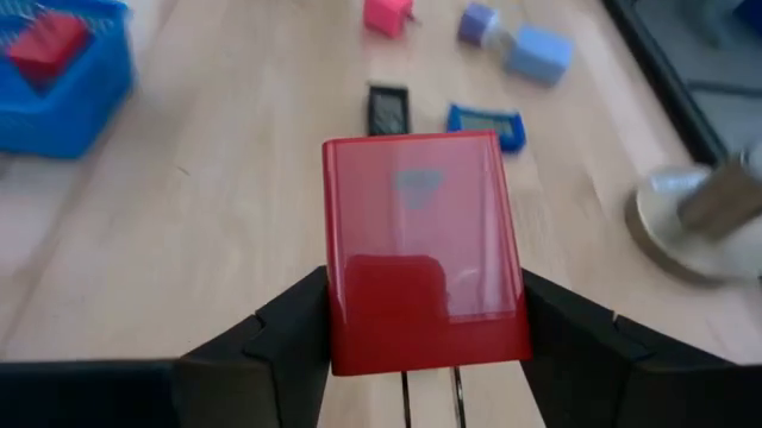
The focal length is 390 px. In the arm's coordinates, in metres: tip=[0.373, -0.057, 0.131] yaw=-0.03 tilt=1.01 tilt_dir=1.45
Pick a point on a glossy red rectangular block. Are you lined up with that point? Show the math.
Glossy red rectangular block: at (423, 244)
Where the gripper would land if it went straight down: (420, 279)
Gap right in the picture ~ -0.006 m
Gap up in the picture ~ -0.003 m
Picture right, in the arm's axes = (cos(yaw), sin(yaw)) = (cos(-0.03), sin(-0.03)) = (1.000, -0.030)
Picture up, in the arm's axes = (-sin(yaw), cos(yaw)) = (0.030, 1.000)
Move = gap right * picture right + gap up * picture up = -0.006 * (1.000, -0.030) + (-0.003) * (0.030, 1.000) = (-0.006, -0.003) m
Goal = tip + move = (0.373, -0.057) + (-0.006, -0.003) = (0.367, -0.060) m
Length of the move = sqrt((-0.006)**2 + (-0.003)**2) = 0.007 m
Lined up (within 0.02 m)? 0.007 < 0.02, so yes
